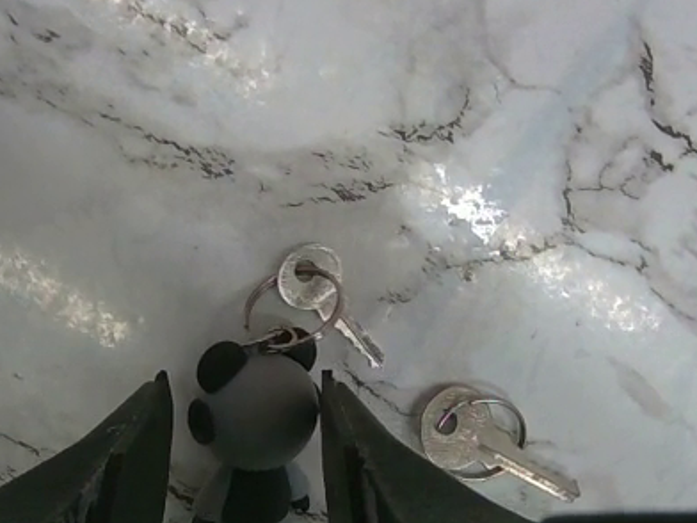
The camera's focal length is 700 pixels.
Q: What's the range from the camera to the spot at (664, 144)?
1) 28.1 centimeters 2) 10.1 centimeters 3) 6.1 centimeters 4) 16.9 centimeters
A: 4
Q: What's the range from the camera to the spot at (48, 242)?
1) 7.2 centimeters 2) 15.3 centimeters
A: 2
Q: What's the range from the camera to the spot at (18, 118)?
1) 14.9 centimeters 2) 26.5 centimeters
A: 1
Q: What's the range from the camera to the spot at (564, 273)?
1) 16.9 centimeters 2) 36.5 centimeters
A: 1
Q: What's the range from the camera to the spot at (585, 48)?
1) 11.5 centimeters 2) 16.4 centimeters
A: 2
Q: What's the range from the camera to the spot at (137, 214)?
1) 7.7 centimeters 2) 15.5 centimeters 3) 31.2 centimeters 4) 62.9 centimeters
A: 2
